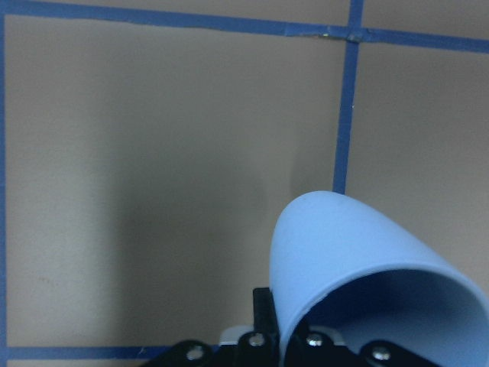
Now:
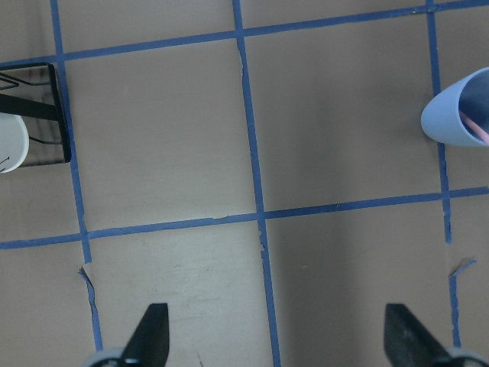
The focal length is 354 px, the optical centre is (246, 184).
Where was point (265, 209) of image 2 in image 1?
[8, 343]
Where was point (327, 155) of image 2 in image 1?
[138, 261]
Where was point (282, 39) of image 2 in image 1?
[78, 33]
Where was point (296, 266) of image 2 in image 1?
out of view
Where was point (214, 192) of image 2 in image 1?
out of view
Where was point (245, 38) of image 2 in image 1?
[4, 17]
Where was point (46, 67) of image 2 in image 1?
out of view
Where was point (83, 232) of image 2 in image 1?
out of view
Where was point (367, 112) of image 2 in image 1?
[220, 196]
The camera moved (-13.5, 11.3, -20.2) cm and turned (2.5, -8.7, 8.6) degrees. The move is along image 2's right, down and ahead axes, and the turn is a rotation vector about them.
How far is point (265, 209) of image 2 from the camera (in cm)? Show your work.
In image 1: (8, 343)
Lens distortion: small
With the camera's turn undone = (8, 343) rotated by (-2.5, 8.7, -8.6) degrees = (100, 377)
Disparity in y = 377 - 209 = 168 px
Pixels from centre = 377 - 184 = 193 px
Depth = (focal length * move down - pixels from centre * move ahead) / disparity = (354 * 11.3 - 193 * (-20.2)) / 168 = (4000.2 - (-3898.6)) / 168 = 7898.8 / 168 = 47.0 cm
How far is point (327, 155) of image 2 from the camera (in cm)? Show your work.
In image 1: (138, 261)
Lens distortion: small
With the camera's turn undone = (138, 261) rotated by (-2.5, 8.7, -8.6) degrees = (207, 286)
Disparity in y = 286 - 155 = 131 px
Pixels from centre = 286 - 184 = 102 px
Depth = (focal length * move down - pixels from centre * move ahead) / disparity = (354 * 11.3 - 102 * (-20.2)) / 131 = (4000.2 - (-2060.4)) / 131 = 6060.6 / 131 = 46.3 cm
